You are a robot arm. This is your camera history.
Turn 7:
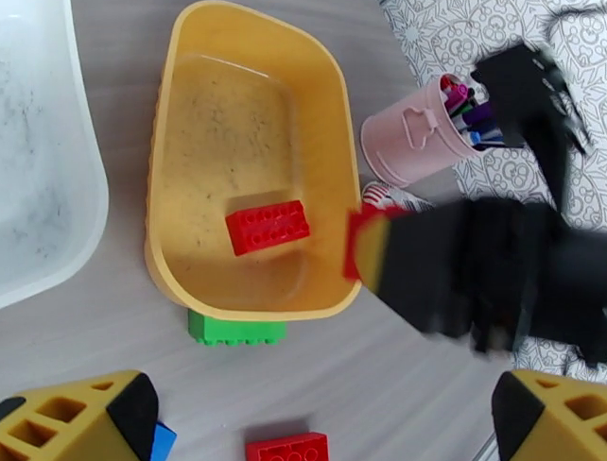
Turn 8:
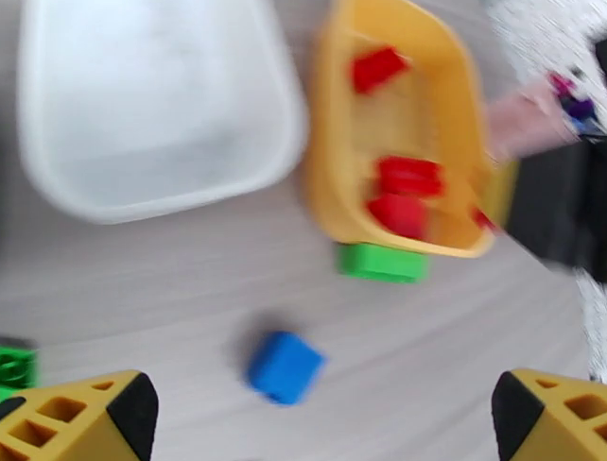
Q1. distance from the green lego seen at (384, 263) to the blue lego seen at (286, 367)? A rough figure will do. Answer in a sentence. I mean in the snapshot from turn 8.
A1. I'd say 105 mm.

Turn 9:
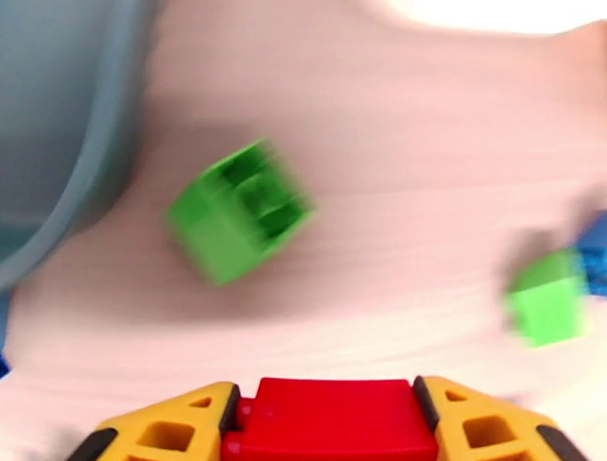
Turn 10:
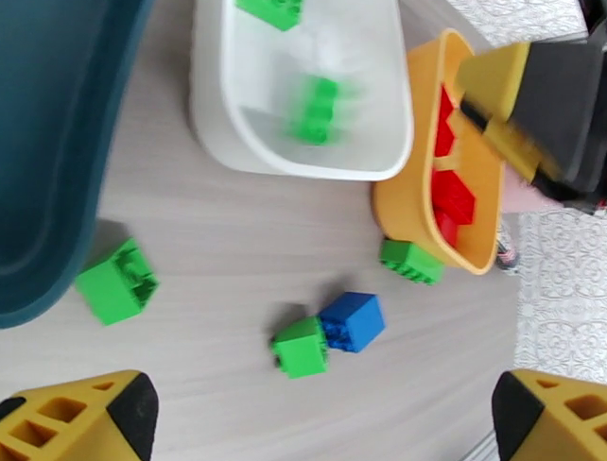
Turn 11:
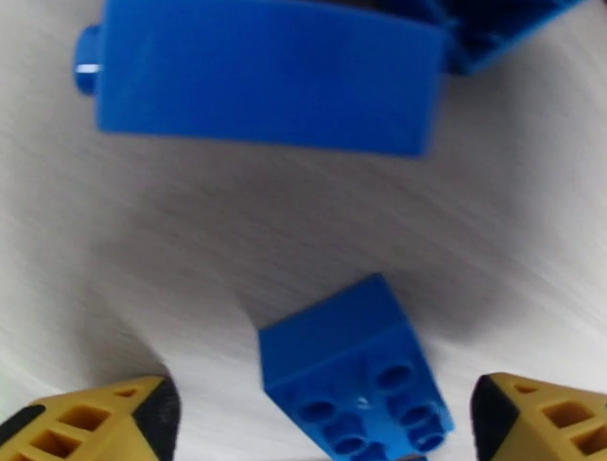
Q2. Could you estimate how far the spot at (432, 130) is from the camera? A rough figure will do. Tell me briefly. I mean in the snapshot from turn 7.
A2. Maybe 348 mm.

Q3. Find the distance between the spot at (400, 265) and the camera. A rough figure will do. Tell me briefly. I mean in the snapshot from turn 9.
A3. Roughly 154 mm.

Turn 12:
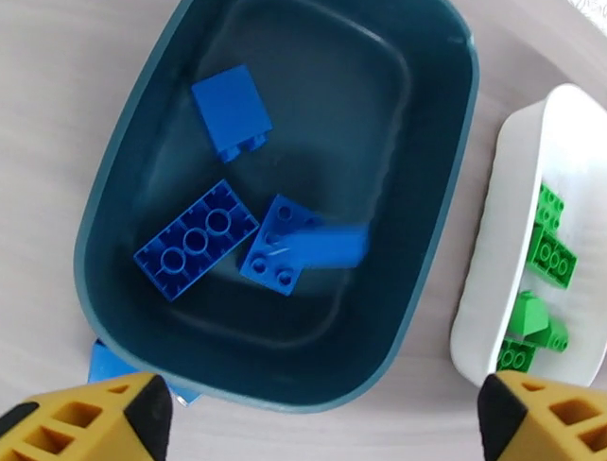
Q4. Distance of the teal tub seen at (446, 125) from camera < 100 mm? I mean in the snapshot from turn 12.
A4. No.

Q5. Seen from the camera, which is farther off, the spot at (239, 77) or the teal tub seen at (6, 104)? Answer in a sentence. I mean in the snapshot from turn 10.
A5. My answer is the spot at (239, 77).

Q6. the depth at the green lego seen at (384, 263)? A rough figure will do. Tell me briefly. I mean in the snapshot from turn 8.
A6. Roughly 285 mm.

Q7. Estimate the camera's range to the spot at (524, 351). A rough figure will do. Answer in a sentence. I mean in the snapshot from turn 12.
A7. I'd estimate 283 mm.

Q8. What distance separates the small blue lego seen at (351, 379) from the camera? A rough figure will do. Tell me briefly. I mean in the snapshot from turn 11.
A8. Maybe 73 mm.

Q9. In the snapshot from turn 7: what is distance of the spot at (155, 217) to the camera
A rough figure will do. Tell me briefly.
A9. About 209 mm from the camera.

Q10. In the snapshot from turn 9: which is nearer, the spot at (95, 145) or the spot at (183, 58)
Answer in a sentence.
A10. The spot at (95, 145) is closest.

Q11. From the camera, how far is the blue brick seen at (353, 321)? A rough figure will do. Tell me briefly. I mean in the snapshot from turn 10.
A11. Somewhere near 288 mm.

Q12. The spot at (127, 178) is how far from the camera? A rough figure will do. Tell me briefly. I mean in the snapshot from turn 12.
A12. 189 mm or so.

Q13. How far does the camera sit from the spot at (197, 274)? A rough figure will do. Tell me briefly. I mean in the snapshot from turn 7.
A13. 281 mm, roughly.

